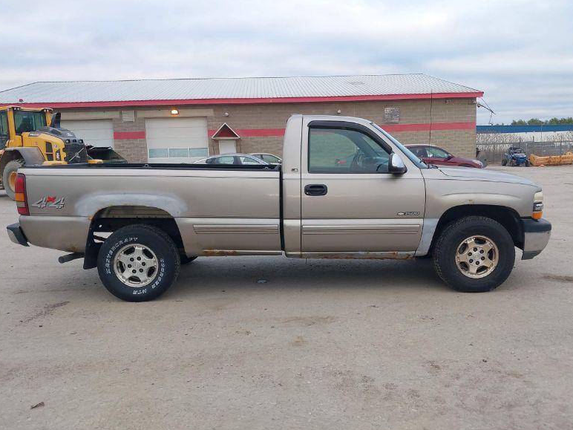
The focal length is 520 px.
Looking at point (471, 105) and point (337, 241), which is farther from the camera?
point (471, 105)

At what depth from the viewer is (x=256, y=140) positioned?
27.0 meters

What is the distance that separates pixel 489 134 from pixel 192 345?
184 ft

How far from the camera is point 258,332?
465 centimetres

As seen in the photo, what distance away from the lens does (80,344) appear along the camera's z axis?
4460mm

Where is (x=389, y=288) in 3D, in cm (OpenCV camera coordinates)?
(118, 84, 594)

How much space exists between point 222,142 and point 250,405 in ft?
79.9

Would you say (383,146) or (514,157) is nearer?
(383,146)

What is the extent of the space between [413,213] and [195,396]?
309 cm

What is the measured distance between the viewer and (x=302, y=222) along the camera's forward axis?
217 inches

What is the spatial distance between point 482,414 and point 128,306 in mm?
3717

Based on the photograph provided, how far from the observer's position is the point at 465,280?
18.4 feet

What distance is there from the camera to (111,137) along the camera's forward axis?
1074 inches

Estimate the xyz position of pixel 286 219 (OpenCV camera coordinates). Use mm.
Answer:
(4, 47, 5516)

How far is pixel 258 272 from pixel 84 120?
23272 mm

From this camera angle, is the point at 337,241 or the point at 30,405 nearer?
the point at 30,405

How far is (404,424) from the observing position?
3.10 m

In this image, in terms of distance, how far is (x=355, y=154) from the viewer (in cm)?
566

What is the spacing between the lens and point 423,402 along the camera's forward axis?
3.35 meters

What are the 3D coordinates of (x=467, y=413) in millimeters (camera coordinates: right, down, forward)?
(1129, 1238, 3216)

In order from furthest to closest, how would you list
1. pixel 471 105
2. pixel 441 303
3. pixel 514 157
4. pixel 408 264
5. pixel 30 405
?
pixel 514 157 > pixel 471 105 > pixel 408 264 > pixel 441 303 > pixel 30 405

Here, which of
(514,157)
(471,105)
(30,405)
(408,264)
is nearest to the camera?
(30,405)

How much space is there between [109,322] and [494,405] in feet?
11.5
